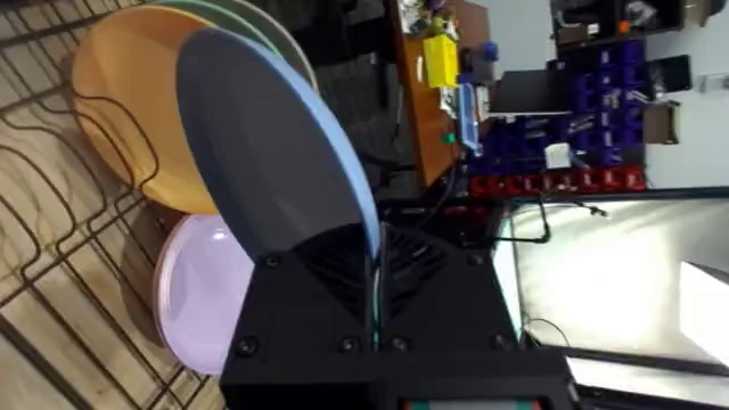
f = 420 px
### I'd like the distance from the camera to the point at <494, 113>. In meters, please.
1.99

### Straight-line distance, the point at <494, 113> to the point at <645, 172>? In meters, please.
1.68

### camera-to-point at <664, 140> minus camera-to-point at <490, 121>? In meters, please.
0.53

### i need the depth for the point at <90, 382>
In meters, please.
0.35

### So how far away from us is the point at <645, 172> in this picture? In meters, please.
2.95

